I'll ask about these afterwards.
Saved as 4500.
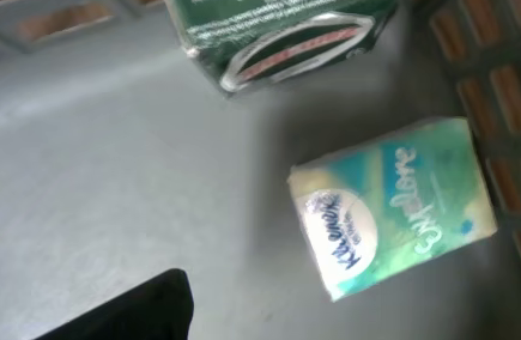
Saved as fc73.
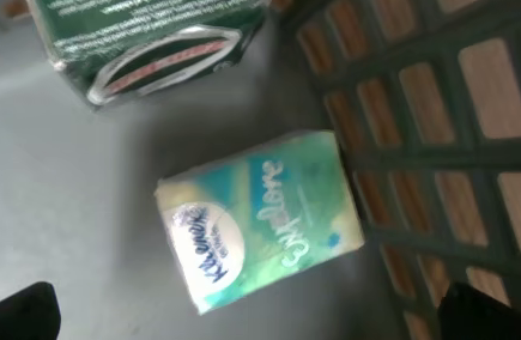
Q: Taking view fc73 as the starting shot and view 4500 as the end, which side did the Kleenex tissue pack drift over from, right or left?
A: Left.
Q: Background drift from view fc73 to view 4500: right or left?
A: Right.
